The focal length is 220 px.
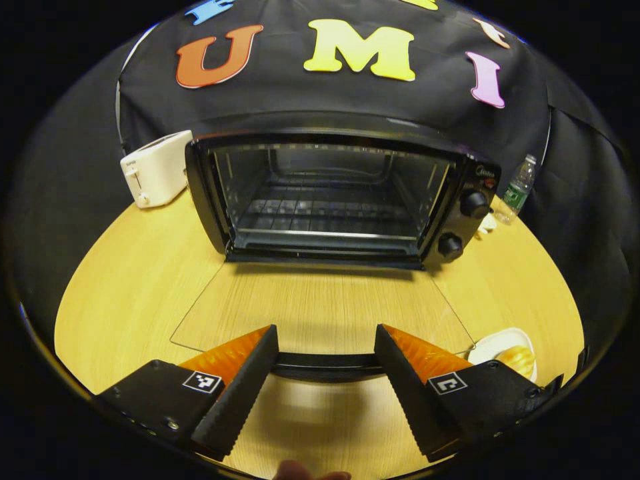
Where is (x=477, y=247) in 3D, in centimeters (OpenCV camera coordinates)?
(28.0, 1.2, 30.6)

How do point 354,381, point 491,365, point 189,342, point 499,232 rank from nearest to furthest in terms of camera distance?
1. point 491,365
2. point 354,381
3. point 189,342
4. point 499,232

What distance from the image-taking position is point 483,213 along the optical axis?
6.56 inches

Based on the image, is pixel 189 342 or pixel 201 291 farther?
pixel 201 291

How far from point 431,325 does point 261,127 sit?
0.962 feet

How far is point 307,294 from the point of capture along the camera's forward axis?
9.51 inches

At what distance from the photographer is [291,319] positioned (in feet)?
0.70

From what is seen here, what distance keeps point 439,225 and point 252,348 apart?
21.5 cm

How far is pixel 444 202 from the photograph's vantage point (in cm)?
18.4

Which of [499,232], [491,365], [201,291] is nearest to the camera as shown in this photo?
[491,365]

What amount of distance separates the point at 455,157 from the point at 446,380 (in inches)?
7.63

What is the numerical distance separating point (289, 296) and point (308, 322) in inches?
1.71

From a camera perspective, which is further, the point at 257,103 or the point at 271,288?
the point at 257,103

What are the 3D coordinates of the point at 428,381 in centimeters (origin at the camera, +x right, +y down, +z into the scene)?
(4.6, 7.0, 6.4)

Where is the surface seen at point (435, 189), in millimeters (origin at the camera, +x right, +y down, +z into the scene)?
(118, -60, 191)

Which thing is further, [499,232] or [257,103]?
[257,103]

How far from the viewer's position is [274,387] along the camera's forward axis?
15.2 centimetres

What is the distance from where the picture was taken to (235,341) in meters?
0.12

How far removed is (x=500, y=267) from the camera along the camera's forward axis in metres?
0.27

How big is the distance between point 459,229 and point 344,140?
0.16 meters

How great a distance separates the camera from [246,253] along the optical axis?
254 millimetres

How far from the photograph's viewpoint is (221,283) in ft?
0.82

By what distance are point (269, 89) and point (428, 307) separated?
0.69 metres
